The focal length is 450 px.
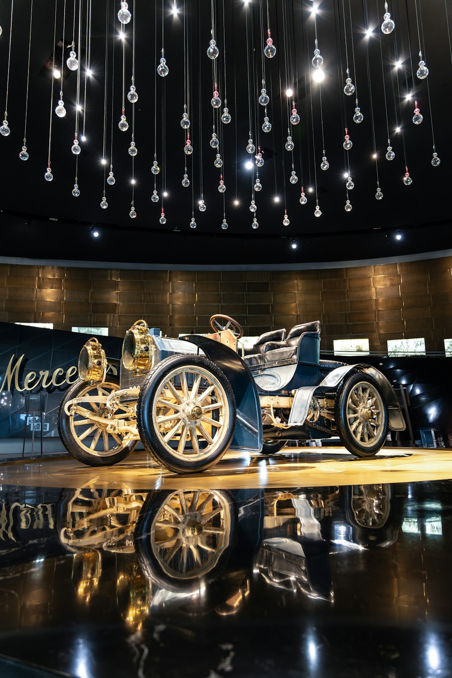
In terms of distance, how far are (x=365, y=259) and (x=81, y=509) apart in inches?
538

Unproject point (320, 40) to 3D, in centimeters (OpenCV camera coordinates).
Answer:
(129, -407, 618)

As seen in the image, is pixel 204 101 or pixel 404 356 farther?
pixel 404 356

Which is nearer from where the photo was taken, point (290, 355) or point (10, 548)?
point (10, 548)

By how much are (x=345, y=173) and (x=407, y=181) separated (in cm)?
362

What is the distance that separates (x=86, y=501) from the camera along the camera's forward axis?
207 cm

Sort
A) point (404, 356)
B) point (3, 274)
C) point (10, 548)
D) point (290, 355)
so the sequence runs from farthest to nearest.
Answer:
point (3, 274)
point (404, 356)
point (290, 355)
point (10, 548)

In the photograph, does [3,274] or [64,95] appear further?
[3,274]

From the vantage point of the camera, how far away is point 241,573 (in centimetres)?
104

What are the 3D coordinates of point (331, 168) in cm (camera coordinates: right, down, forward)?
(219, -352, 934)

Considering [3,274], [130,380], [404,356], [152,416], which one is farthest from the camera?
[3,274]

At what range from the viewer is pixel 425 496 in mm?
2021

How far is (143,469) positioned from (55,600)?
110 inches

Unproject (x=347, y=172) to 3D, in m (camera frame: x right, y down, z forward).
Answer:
(2.53, -3.46, 9.44)

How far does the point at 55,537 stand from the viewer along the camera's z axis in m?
1.42

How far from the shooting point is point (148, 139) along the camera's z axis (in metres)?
8.20

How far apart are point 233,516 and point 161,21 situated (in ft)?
20.4

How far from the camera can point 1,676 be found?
0.67 meters

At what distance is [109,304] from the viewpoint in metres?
13.7

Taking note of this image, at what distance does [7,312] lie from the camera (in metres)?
12.8

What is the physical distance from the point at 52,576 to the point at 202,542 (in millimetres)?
437

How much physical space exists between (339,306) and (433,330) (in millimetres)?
2824

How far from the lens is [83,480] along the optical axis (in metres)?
2.90
